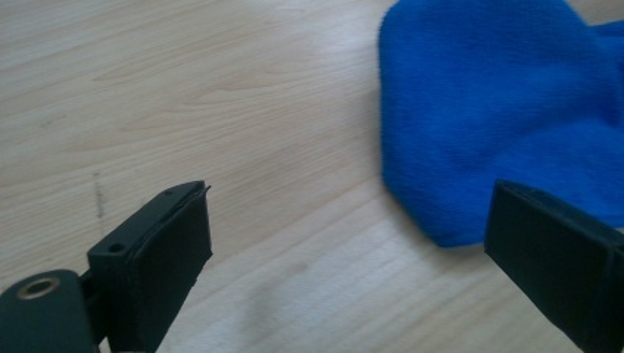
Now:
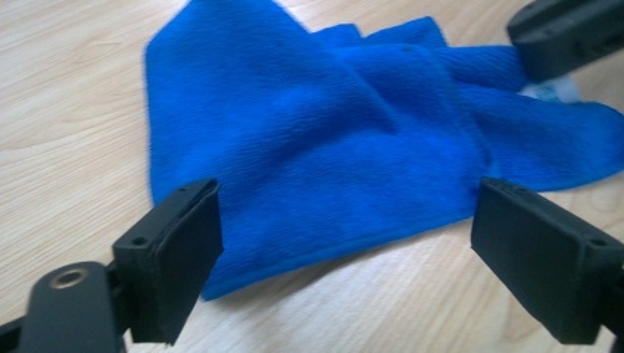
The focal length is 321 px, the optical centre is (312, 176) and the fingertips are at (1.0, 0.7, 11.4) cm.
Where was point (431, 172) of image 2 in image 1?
out of view
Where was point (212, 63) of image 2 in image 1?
[462, 34]
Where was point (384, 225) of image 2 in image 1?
[609, 211]
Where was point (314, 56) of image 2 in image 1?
[579, 38]
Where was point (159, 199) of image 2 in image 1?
[400, 150]
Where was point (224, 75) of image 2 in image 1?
[471, 46]
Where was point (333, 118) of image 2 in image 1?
[578, 101]
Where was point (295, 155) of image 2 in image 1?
[529, 131]
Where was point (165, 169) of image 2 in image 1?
[407, 124]
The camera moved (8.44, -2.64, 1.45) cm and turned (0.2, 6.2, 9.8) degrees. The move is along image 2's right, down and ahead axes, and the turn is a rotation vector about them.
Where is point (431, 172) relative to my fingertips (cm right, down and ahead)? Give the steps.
Same point in image 1: out of view, so can't triangulate
Estimated depth ≈ 14.4 cm
Right of the camera = (x - centre x) · depth / focal length = (431 - 312) · 14.4 / 321 = 5.3 cm
Down from the camera = (y - centre y) · depth / focal length = (172 - 176) · 14.4 / 321 = -0.2 cm
Offset = (right, down, depth) - fingertips = (5.3, -0.2, 14.4) - (1.0, 0.7, 11.4) = (4.3, -0.9, 3.0) cm
Is that point where the fingertips would close? no
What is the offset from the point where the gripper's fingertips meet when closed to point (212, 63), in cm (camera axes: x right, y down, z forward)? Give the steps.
Same point in image 1: (462, 34)
Lens distortion: small
Without the rotation = (462, 34) rotated by (-0.2, -6.2, -9.8) degrees = (397, 21)
Disparity in x = 397 - 212 = 185 px
Pixels from centre = 397 - 312 = 85 px
Depth = (focal length · move right - pixels from centre · move ahead) / disparity = (321 · 8.44 - 85 · 1.45) / 185 = (2709.24 - 123.25) / 185 = 2585.99 / 185 = 14.0 cm
Right of the camera = (x - centre x) · depth / focal length = (212 - 312) · 14.0 / 321 = -4.4 cm
Down from the camera = (y - centre y) · depth / focal length = (63 - 176) · 14.0 / 321 = -4.9 cm
Offset = (right, down, depth) - fingertips = (-4.4, -4.9, 14.0) - (1.0, 0.7, 11.4) = (-5.4, -5.6, 2.6) cm
Is that point where the fingertips would close? no
